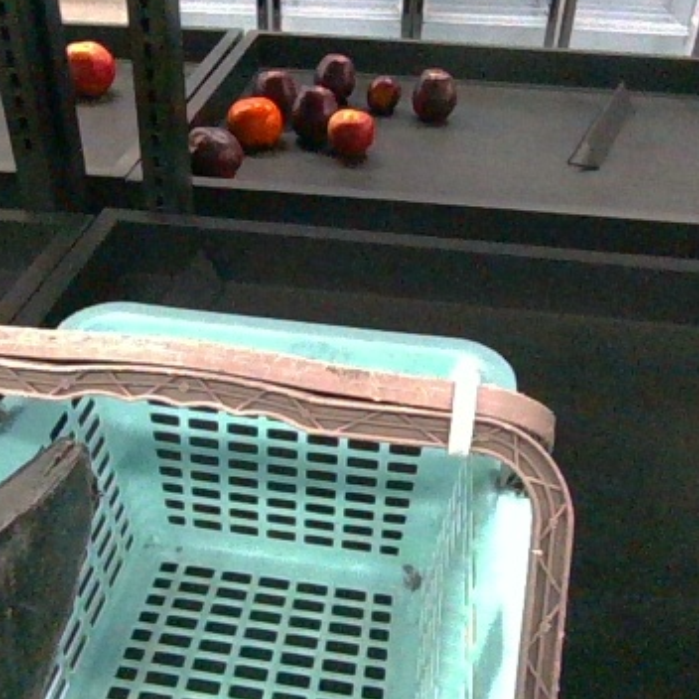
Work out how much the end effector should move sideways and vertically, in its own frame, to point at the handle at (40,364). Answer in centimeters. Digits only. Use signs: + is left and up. 11.7, -9.7
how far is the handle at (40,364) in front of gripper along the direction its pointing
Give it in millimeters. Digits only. 161
